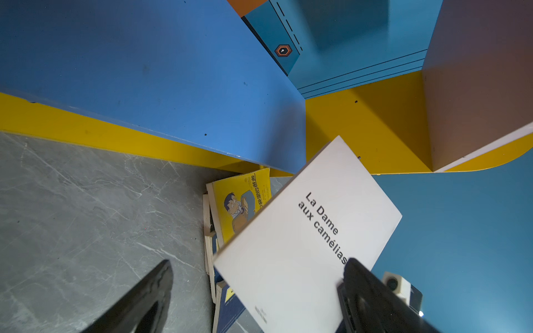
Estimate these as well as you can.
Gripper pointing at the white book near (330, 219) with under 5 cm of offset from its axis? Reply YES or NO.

NO

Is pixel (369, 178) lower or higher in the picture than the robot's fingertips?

higher

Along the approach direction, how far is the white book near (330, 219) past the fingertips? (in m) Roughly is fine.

about 0.11 m

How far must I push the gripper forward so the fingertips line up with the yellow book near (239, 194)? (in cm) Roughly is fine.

about 29 cm

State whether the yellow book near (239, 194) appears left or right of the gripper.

left

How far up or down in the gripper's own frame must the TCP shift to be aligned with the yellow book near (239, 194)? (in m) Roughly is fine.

0.16 m down

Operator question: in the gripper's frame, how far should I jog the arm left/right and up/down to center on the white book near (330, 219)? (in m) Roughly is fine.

0.09 m right, then 0.07 m down

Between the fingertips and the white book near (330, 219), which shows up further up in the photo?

the white book near (330, 219)

